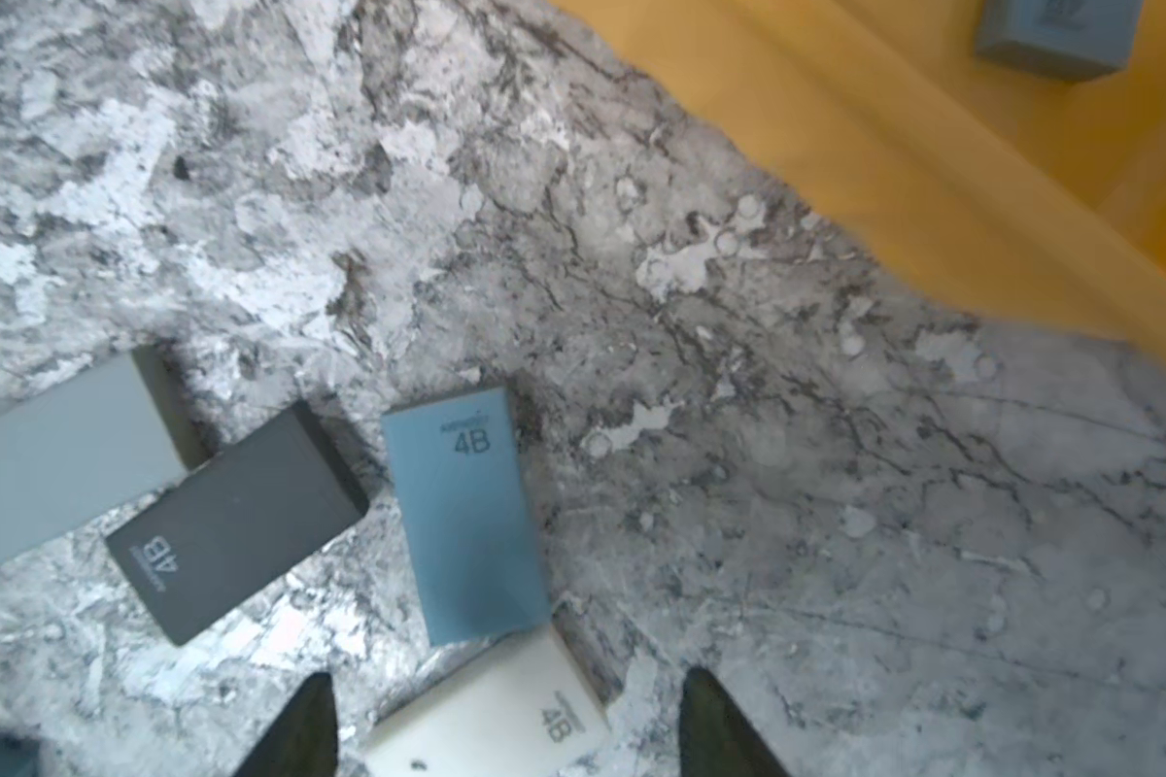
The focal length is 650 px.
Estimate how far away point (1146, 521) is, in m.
0.139
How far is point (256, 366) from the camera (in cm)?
13.4
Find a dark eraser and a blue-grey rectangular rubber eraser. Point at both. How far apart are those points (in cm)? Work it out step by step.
Dark eraser: pixel (273, 495), depth ≈ 12.6 cm
Blue-grey rectangular rubber eraser: pixel (454, 463), depth ≈ 12.6 cm
Gap across the image ≈ 3.5 cm
Depth gap = 12.6 − 12.6 = 0.0 cm
Distance = √(gap across the image² + depth gap²) = √(3.5² + 0.0²) = 3.5 cm
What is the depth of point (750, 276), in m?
0.134
